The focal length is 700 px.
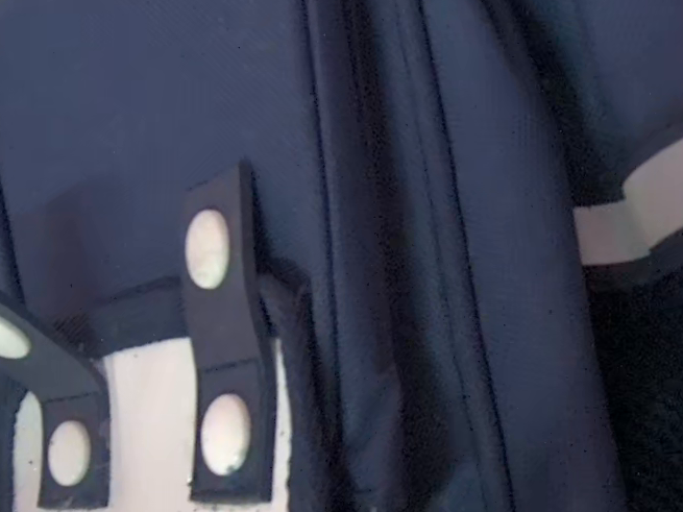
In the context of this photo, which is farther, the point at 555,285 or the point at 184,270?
the point at 184,270

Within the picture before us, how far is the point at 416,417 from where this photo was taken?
0.118m

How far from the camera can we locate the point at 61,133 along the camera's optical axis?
19.1cm

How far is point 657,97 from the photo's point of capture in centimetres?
9.7

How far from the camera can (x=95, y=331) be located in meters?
0.179

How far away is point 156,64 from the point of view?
0.531 feet

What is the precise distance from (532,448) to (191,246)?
0.250ft

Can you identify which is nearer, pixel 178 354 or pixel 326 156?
pixel 326 156

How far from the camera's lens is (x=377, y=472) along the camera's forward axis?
4.48 inches

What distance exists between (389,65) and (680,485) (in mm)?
83

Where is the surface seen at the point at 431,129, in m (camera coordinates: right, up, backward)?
(0.016, 0.020, -0.121)

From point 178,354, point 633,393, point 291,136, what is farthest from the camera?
point 178,354

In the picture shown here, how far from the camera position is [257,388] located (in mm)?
132

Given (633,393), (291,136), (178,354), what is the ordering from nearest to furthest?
1. (633,393)
2. (291,136)
3. (178,354)

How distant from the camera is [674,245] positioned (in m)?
0.096

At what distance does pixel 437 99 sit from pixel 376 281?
0.100ft

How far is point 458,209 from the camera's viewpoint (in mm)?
119

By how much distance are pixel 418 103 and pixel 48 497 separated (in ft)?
0.424

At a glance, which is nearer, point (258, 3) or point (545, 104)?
point (545, 104)

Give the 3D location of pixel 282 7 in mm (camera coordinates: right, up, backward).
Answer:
(-8, 40, -134)

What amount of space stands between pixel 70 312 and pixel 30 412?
27 millimetres

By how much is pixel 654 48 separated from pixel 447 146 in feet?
0.122

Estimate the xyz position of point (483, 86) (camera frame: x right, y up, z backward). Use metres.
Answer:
(0.024, 0.026, -0.118)
